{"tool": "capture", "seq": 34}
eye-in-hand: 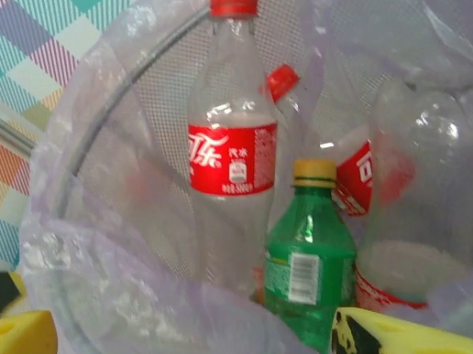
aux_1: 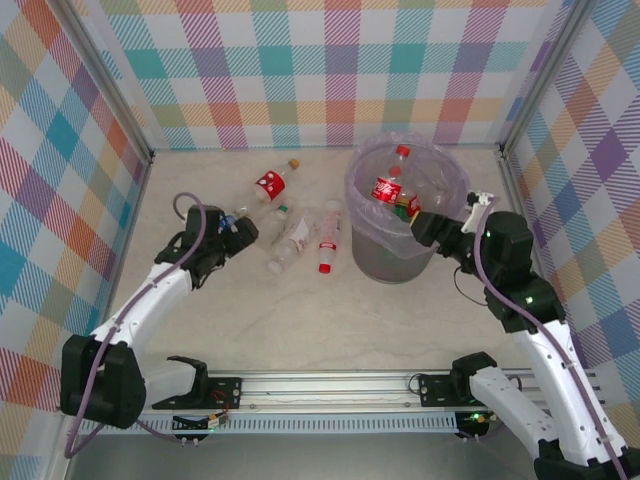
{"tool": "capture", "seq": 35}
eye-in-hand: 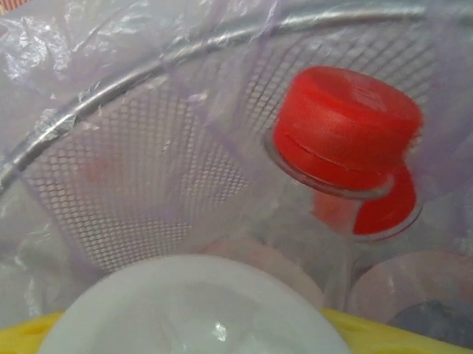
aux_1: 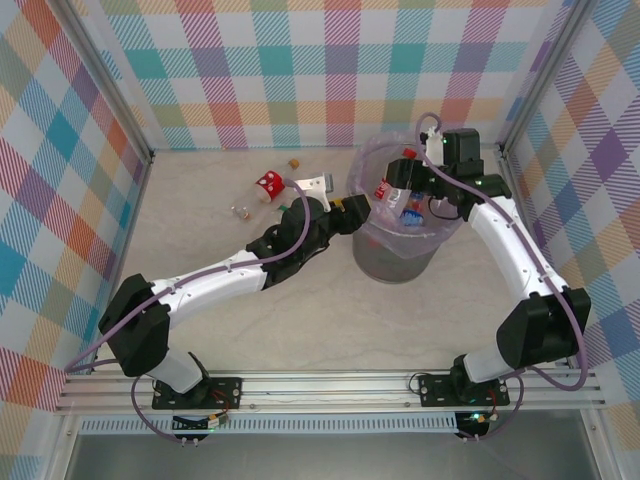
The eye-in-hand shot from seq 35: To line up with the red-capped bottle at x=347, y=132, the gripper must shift right.
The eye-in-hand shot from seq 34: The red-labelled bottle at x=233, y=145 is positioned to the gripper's right.
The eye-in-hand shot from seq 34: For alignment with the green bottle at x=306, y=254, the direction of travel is right.
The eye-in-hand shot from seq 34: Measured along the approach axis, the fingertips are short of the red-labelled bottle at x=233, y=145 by 5.8 in.
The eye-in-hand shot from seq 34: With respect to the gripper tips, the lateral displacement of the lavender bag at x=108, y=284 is 1.5 in left.
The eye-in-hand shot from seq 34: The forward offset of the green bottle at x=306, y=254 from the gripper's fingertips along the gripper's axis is 5.0 in.
